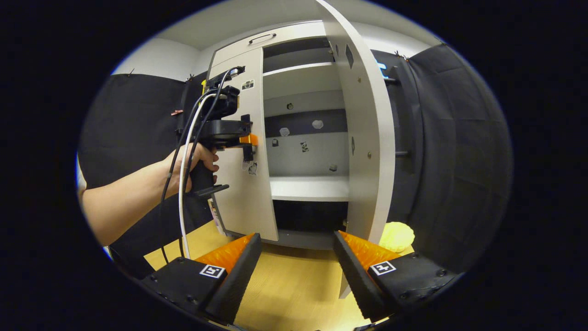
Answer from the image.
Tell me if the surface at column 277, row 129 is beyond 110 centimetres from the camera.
No.
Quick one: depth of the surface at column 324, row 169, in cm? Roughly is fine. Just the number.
62
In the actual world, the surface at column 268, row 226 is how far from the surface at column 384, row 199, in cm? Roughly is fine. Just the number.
43
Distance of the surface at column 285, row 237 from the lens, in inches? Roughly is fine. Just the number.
19
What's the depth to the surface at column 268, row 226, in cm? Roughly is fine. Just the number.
46
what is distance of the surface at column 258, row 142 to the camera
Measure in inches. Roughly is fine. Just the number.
15
